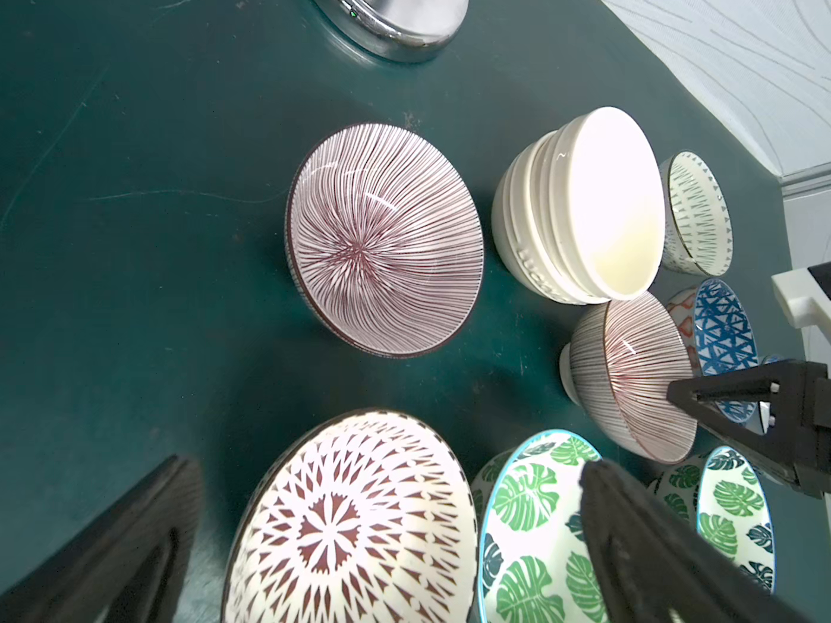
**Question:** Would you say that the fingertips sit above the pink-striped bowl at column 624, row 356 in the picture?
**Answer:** No.

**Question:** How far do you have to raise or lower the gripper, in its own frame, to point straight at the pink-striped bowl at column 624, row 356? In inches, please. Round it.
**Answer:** Down: 4 inches.

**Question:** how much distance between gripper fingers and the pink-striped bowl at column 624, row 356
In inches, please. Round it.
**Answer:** About 11 inches.

